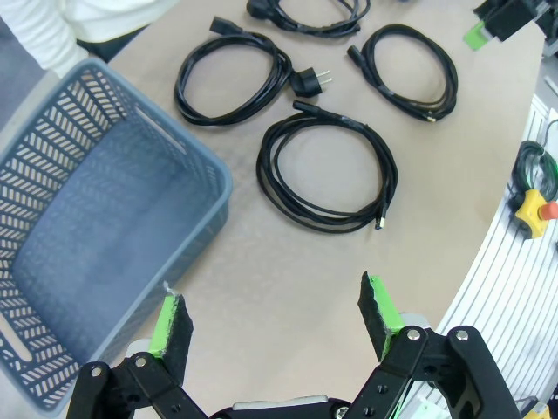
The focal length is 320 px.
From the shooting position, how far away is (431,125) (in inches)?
16.22

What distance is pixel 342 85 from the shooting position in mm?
410

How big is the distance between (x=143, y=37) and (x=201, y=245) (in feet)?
1.135

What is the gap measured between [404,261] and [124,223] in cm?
35.0

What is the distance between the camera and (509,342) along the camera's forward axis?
51.1 centimetres

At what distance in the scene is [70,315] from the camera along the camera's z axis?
32.7cm

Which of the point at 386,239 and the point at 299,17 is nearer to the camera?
the point at 386,239

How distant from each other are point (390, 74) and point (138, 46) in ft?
1.256

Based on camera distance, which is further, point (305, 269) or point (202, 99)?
point (202, 99)

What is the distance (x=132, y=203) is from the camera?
1.175 feet

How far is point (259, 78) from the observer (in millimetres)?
402

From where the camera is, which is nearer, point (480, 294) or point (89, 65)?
point (89, 65)

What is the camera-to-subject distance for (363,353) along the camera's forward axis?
353 millimetres

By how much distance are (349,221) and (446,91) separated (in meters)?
0.272

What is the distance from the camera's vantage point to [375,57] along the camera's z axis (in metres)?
0.424

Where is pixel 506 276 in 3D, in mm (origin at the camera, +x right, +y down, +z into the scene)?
(469, 129, 534)

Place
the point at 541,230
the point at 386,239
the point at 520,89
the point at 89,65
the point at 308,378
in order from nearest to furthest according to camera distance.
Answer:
the point at 89,65 → the point at 308,378 → the point at 386,239 → the point at 520,89 → the point at 541,230

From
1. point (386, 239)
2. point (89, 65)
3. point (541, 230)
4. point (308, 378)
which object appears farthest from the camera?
point (541, 230)

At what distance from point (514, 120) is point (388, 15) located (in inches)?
11.36

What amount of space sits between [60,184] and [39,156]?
7.0 cm

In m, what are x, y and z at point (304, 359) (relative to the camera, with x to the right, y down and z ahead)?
(0.028, 0.171, 0.348)

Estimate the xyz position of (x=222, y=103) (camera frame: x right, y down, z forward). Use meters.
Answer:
(-0.076, -0.145, 0.392)

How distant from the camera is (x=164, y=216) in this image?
35.9 centimetres
